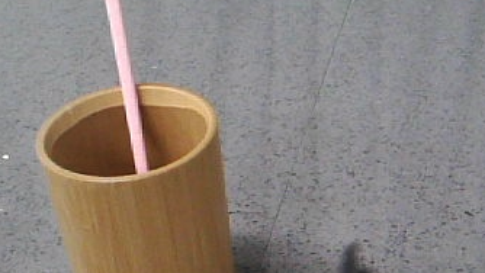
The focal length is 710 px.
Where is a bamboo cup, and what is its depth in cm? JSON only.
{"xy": [145, 235], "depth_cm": 31.5}
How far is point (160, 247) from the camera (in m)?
0.321
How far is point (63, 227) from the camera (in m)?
0.330
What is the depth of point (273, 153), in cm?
53.2
